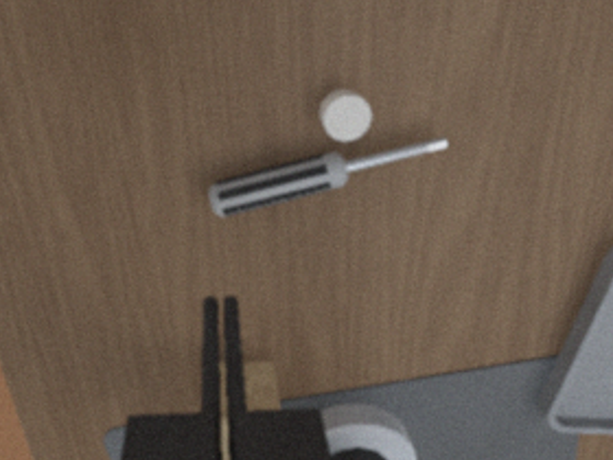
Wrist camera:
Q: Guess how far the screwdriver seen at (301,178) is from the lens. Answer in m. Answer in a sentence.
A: In this image, the depth of the screwdriver seen at (301,178) is roughly 0.276 meters.
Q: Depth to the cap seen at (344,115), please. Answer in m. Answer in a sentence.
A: By my estimate, the cap seen at (344,115) is 0.269 meters from the camera.
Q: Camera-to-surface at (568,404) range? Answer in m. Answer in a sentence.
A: The z-distance from the camera to the surface at (568,404) is 0.417 meters.
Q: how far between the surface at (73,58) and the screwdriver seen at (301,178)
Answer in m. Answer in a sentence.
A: As the crow flies, the surface at (73,58) to the screwdriver seen at (301,178) is 0.130 meters.
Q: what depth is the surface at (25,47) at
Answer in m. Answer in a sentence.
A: Along the camera's viewing axis, the surface at (25,47) is 0.233 meters out.
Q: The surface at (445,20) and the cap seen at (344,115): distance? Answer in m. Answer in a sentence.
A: The 3D distance between the surface at (445,20) and the cap seen at (344,115) comes to 0.067 meters.
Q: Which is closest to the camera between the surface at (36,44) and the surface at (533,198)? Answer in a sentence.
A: Measured from the camera, the closer of the surface at (36,44) and the surface at (533,198) is the surface at (36,44).
